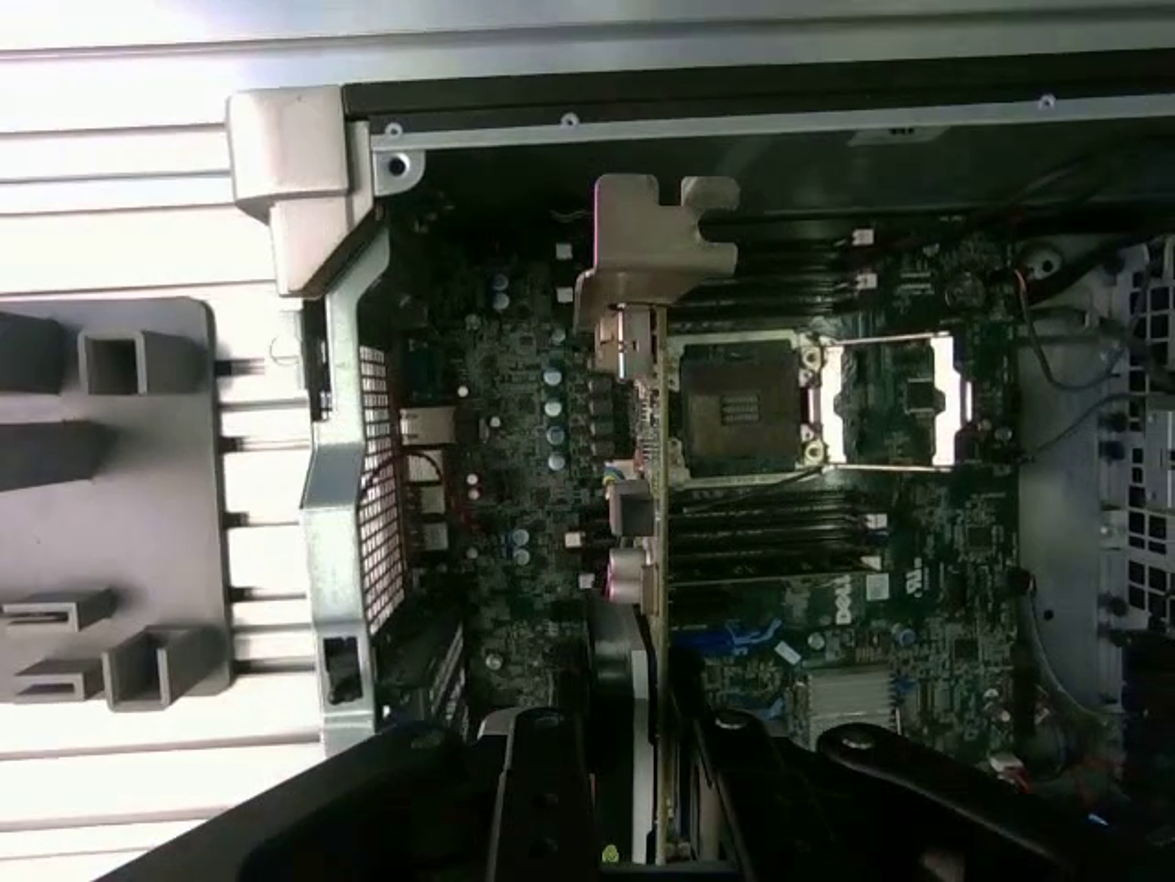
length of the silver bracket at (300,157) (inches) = 2.3
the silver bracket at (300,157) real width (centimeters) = 4.0
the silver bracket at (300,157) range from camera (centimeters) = 20.2
